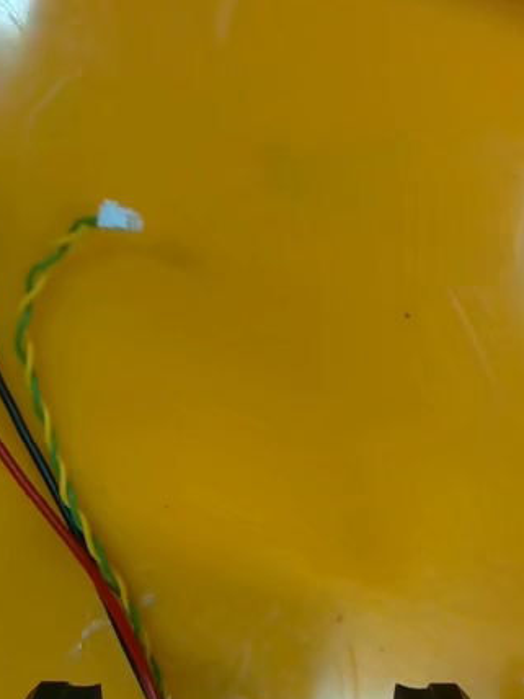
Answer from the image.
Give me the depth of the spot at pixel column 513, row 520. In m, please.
0.116m
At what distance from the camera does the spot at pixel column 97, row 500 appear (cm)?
11.7cm
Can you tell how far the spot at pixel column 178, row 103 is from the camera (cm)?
10.5cm
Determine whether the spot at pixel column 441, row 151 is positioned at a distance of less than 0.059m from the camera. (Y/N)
N
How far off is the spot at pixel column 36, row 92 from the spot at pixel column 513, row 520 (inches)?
4.3in
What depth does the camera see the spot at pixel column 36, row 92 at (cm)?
10.5cm
